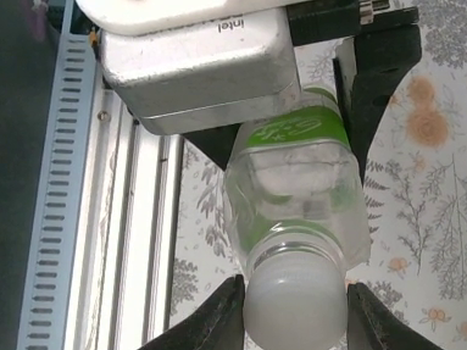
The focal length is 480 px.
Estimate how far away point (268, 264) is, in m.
0.142
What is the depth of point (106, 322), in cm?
44.3
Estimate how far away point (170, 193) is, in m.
0.473
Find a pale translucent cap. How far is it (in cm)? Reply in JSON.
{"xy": [295, 310], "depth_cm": 13.7}
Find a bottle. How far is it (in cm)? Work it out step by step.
Pixel: (295, 214)
Opposite edges: (229, 236), (366, 212)
Size in the image = √((366 − 229)² + (236 − 212)²) = 139 px
Actual size ≈ 5.3 cm
Depth = focal length × actual size ÷ size in the image = 480 × 5.3 ÷ 139 = 18.3 cm
